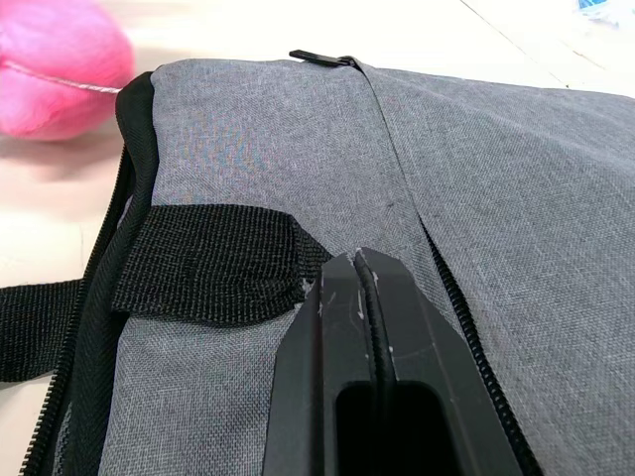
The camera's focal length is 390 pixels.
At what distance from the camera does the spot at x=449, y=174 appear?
Looks like 11.7 cm.

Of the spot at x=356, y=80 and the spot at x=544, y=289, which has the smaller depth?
It's the spot at x=544, y=289.

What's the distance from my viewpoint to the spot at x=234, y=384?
It's 8.5 cm away.

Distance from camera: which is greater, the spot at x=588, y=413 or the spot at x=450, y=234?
The spot at x=450, y=234 is further.

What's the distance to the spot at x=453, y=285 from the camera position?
Close to 9.4 cm.

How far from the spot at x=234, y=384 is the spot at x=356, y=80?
It's about 11.7 cm.

